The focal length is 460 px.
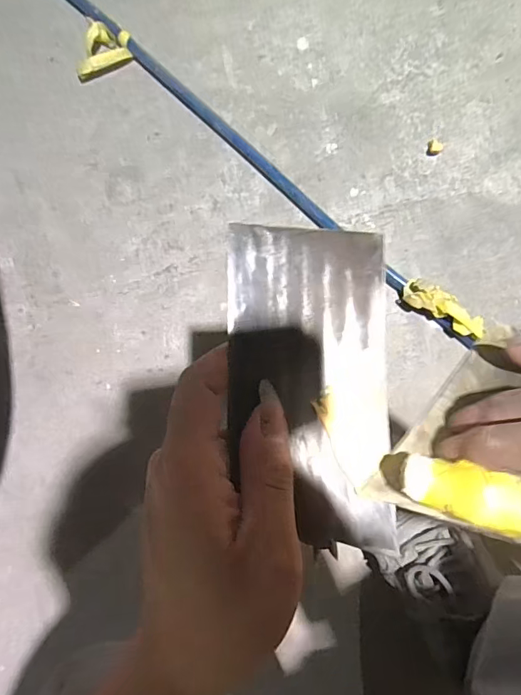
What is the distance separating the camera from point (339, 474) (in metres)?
0.21

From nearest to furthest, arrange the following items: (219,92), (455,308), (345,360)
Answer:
(345,360) < (455,308) < (219,92)

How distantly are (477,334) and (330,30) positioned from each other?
0.35m

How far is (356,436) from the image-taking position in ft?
0.69

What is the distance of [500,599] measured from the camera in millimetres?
327

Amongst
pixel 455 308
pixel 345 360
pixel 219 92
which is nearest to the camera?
pixel 345 360

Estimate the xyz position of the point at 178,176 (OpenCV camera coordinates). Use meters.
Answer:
(-0.089, -0.187, 0.505)

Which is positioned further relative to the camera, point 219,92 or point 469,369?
point 219,92

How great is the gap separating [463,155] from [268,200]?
0.679 feet

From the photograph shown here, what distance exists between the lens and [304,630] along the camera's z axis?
0.47m

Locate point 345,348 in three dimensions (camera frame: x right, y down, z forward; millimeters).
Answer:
(39, 0, 214)

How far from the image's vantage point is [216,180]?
502 millimetres

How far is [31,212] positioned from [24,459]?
0.27 metres

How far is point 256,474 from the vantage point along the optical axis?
0.19 metres

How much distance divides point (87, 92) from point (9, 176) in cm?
12.9

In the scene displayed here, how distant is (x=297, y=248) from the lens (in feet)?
0.69

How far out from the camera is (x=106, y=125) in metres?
0.51

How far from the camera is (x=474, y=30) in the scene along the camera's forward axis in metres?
0.48

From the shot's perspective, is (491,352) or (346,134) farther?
(346,134)

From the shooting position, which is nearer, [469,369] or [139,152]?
[469,369]

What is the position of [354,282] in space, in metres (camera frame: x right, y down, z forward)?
(0.044, -0.031, 0.217)

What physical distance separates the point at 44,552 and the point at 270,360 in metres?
0.44

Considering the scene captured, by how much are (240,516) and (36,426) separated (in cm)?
41.0
